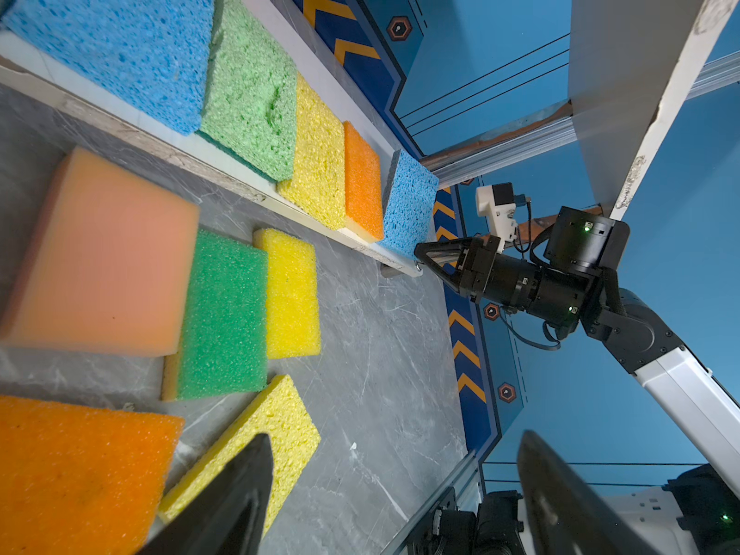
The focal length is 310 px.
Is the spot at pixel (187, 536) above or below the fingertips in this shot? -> below
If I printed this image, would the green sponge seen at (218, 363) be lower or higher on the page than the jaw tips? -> higher
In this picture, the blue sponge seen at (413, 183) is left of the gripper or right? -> right
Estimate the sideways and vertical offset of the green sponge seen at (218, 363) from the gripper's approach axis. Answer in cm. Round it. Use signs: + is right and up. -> [-13, -7]
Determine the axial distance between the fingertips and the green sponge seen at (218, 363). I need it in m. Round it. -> 0.12
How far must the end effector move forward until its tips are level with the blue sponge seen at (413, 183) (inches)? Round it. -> 15
